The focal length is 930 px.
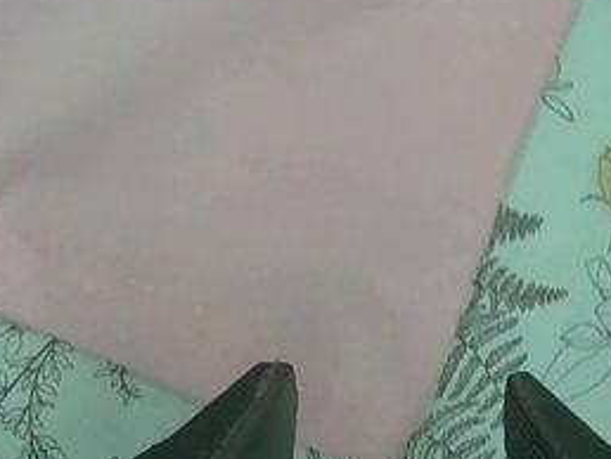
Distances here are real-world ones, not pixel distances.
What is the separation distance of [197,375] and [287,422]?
0.257 feet

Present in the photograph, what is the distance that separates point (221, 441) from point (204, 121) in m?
0.115

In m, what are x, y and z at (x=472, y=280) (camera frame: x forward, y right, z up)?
(0.223, 0.041, -0.012)

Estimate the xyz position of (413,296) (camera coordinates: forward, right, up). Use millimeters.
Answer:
(221, 26, -16)

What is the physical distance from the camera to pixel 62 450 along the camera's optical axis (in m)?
0.215

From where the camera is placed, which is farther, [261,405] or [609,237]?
[609,237]

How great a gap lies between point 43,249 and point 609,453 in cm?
14.4

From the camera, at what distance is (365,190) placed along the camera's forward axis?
0.217 meters

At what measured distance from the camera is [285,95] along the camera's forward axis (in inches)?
8.39

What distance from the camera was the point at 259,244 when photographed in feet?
0.708

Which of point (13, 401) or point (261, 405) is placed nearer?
point (261, 405)

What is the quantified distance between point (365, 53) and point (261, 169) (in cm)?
3.6

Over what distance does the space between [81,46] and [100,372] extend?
72 mm

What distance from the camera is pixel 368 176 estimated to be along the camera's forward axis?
217 millimetres

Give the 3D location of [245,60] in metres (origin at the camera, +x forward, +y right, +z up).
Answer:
(0.211, -0.013, 0.037)

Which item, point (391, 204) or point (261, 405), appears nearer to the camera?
point (261, 405)

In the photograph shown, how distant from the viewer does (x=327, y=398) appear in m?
0.221

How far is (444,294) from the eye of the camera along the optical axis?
8.75 inches

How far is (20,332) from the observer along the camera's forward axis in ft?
0.694

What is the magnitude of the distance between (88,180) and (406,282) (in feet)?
0.248

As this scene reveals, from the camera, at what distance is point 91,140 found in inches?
8.23
